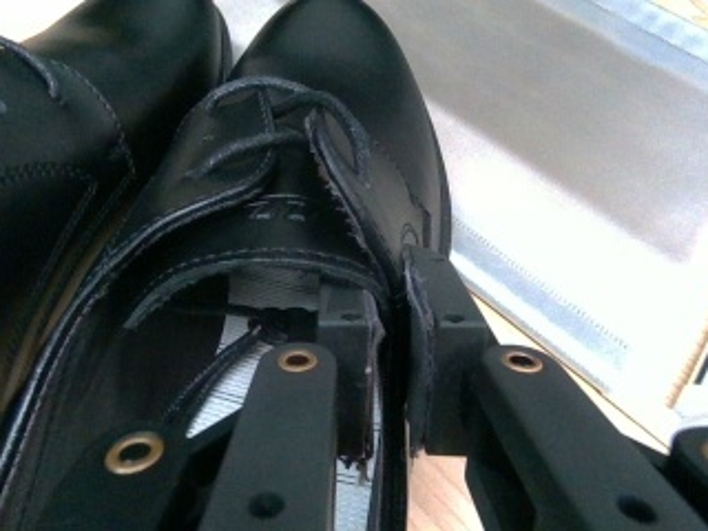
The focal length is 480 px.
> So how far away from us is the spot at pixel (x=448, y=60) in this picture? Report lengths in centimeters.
28.5cm
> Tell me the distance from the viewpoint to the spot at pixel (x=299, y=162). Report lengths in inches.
4.2in
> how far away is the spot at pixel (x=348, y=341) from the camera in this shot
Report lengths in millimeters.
78mm
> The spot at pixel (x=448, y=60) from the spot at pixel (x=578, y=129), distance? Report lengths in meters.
0.084m
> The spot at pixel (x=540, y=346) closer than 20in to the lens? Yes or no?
yes
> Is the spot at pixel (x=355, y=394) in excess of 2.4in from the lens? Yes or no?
yes
